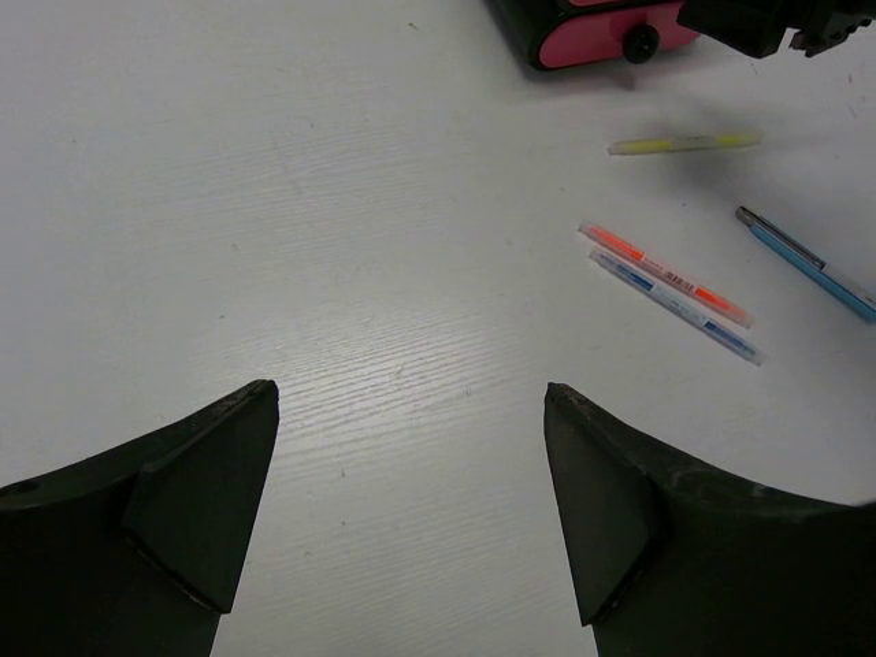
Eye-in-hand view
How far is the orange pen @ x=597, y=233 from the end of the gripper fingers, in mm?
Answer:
318 mm away.
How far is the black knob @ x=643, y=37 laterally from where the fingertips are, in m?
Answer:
Approximately 0.181 m to the right.
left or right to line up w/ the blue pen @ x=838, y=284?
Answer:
Going by the photo, right.
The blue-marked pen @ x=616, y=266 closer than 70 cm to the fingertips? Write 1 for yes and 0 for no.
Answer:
1
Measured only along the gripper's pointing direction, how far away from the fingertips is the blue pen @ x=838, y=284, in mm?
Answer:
That'd be 226 mm.
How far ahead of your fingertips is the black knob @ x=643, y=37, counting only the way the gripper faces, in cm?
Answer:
Still 38.6 cm.
